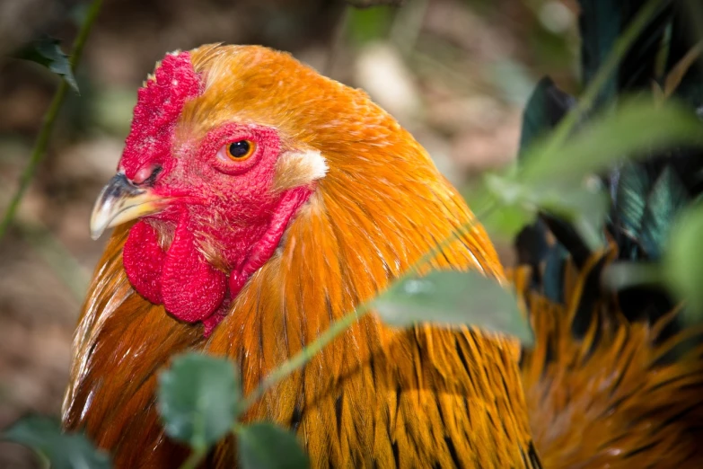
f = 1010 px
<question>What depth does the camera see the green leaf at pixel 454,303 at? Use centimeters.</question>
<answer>28.5 centimeters</answer>
